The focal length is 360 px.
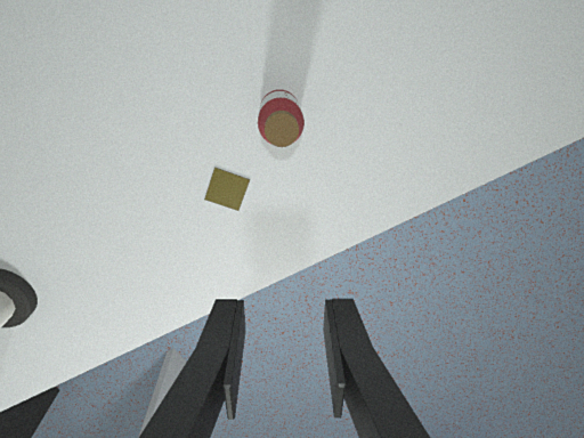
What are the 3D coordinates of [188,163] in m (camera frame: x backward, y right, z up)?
(-0.423, -0.122, 0.065)

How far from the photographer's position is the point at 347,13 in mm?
361

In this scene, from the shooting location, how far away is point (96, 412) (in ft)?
6.12

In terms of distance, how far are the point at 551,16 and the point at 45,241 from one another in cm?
64.0

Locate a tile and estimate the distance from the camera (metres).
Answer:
[226,188], 0.438 metres

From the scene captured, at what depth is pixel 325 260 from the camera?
1505mm

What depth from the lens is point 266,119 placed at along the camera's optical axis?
12.74 inches

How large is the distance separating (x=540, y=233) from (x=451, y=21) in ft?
4.76

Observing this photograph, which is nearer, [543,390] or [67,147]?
[67,147]

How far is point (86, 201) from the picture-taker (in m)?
0.44

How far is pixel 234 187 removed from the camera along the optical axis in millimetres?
437

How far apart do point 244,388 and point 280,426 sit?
36.6 centimetres

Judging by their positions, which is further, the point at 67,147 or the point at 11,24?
the point at 67,147

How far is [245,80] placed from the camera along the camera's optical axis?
385mm

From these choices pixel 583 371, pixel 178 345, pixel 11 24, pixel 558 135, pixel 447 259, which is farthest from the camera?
pixel 583 371

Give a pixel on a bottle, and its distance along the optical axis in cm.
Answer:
(280, 119), 30.9 cm

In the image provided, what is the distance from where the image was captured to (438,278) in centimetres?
157.8

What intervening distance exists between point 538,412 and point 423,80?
243.6 centimetres

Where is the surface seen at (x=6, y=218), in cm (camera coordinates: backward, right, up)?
(-44.3, -35.4, 0.1)
